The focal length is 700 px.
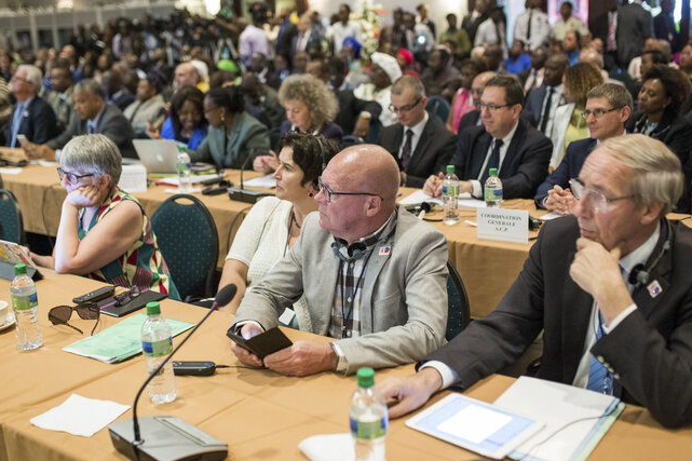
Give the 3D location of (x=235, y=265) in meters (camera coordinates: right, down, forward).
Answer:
(-0.45, 0.14, 2.87)

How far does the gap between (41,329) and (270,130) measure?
16.7 ft

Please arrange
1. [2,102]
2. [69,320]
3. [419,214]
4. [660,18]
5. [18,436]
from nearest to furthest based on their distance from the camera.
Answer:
1. [18,436]
2. [69,320]
3. [419,214]
4. [2,102]
5. [660,18]

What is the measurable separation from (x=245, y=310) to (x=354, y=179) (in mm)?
530

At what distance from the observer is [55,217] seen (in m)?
4.91

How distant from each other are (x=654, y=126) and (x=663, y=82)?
28cm

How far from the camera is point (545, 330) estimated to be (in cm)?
193

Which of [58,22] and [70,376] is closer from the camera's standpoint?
[70,376]

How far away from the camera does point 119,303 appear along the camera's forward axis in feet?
8.08

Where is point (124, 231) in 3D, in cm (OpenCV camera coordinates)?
(-90, 0, 286)

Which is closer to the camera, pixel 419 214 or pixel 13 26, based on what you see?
pixel 419 214

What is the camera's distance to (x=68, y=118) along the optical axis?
7.63 meters

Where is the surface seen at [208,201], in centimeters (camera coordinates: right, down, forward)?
(-85, -18, 433)

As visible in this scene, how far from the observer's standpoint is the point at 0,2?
2076cm

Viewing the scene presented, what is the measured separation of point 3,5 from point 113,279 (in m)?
21.3

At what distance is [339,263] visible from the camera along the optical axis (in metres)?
2.24

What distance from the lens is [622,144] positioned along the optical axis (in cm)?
170

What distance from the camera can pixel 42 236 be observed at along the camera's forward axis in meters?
5.50

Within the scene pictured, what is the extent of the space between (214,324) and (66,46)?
13699mm

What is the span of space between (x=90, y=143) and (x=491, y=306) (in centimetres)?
193

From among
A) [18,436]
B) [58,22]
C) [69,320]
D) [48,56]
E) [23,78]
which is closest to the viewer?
[18,436]

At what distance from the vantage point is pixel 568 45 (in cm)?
984

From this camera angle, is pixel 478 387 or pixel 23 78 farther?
pixel 23 78
